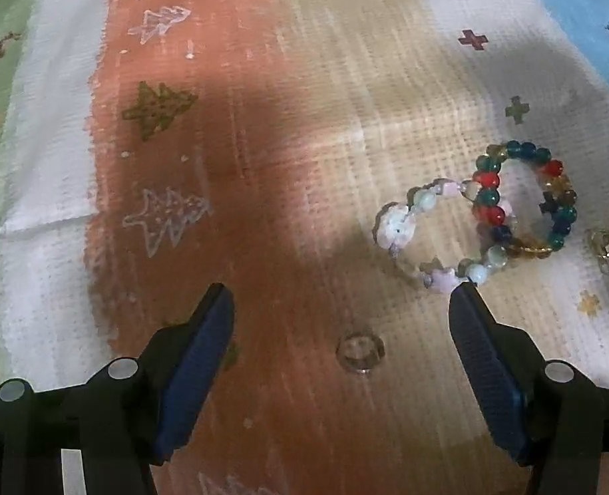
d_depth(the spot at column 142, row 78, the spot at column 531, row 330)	3.9cm
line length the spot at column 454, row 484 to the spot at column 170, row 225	17.5cm
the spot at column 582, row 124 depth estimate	19.2cm
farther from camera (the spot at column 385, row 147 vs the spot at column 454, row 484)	the spot at column 385, row 147
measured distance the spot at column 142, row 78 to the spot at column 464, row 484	26.6cm
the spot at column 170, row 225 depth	18.5cm
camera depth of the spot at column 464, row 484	15.2cm
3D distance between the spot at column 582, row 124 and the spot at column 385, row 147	12.4cm
